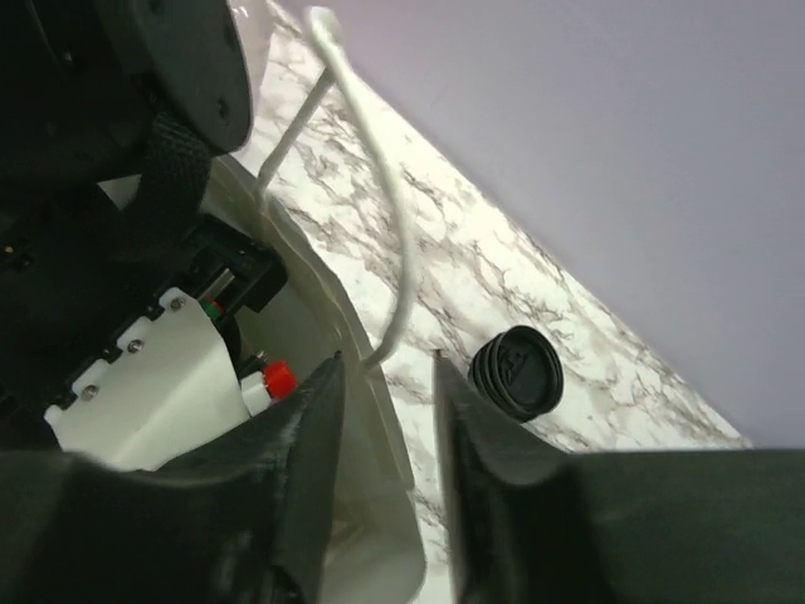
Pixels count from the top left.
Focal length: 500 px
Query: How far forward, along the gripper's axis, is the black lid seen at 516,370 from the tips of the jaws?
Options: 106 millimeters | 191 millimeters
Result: 191 millimeters
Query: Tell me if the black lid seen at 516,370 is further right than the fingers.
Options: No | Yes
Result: Yes
